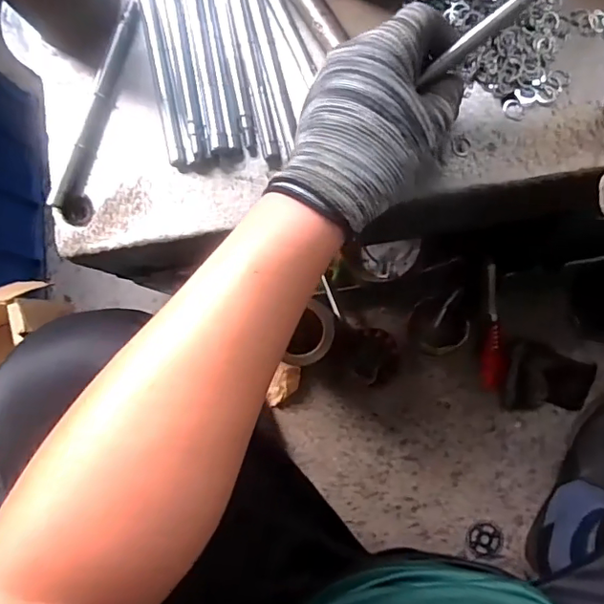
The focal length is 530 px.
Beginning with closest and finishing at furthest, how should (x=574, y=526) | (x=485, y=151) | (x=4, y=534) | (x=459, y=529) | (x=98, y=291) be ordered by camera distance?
(x=4, y=534)
(x=485, y=151)
(x=574, y=526)
(x=459, y=529)
(x=98, y=291)

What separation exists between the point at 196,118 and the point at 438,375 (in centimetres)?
55.5

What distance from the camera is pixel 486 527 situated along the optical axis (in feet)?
2.47

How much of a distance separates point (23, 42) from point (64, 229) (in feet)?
0.50

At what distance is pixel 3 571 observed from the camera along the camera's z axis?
0.866ft

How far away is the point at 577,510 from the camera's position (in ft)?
2.11

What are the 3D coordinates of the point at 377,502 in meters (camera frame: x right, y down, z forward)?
(0.113, 0.288, 0.775)

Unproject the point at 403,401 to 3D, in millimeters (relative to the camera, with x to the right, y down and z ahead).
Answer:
(157, 151, 806)

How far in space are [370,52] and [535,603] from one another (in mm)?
378

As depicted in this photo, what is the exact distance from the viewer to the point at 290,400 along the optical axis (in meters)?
0.81

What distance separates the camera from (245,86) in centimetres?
38.7

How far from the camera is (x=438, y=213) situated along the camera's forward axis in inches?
30.52

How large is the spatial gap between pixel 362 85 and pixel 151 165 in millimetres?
184

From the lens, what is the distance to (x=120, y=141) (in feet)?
1.34

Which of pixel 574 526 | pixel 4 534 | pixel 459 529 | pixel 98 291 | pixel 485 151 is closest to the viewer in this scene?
pixel 4 534

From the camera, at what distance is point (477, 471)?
0.76 meters

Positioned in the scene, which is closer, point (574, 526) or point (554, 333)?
point (574, 526)

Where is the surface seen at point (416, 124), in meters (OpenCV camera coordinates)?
(0.065, -0.101, 0.293)

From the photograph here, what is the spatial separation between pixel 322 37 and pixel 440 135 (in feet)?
0.43

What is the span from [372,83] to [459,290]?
0.53 m

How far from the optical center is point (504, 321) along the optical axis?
792mm

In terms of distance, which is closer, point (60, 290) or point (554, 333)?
point (554, 333)

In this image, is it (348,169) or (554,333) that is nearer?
(348,169)
